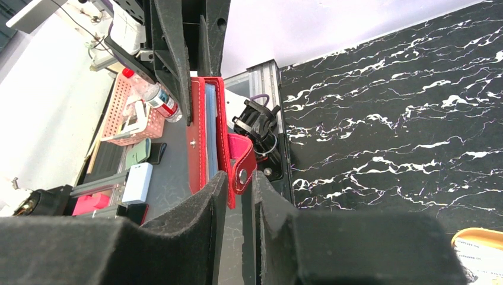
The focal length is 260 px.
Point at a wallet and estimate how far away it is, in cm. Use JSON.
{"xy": [235, 146], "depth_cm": 19.5}
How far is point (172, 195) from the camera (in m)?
0.715
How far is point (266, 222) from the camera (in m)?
0.076
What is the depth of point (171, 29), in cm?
19.4
